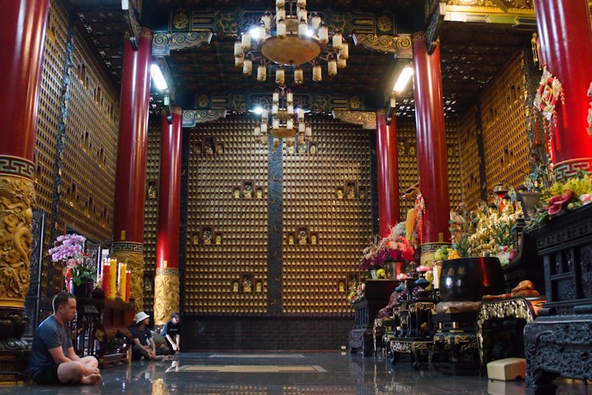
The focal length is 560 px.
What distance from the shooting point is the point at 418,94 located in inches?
477

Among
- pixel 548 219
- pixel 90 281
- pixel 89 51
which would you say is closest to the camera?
pixel 548 219

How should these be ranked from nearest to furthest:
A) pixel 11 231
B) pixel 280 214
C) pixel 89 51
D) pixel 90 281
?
pixel 11 231
pixel 90 281
pixel 89 51
pixel 280 214

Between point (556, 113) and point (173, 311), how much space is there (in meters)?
11.8

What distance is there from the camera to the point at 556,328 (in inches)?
134

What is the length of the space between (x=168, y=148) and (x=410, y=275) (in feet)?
28.1

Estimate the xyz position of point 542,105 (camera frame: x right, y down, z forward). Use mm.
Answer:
(2477, -926, 5727)

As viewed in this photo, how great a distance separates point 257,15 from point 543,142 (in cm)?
725

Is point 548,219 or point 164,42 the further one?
point 164,42

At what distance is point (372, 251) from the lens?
38.7ft

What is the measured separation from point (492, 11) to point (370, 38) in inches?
107

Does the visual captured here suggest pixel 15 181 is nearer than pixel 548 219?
No

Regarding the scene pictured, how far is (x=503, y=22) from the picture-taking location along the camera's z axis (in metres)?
12.6

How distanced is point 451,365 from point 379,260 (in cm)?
606

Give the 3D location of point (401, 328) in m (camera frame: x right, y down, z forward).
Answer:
(1.47, 1.82, 7.78)

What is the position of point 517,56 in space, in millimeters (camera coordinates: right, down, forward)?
(5692, -3616, 14657)

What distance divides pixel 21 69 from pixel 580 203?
199 inches

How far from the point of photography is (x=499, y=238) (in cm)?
636

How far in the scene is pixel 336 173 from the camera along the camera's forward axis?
60.5 feet

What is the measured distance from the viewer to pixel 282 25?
9472 mm

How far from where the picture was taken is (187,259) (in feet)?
57.6

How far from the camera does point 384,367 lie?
6873 millimetres

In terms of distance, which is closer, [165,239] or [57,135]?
[57,135]
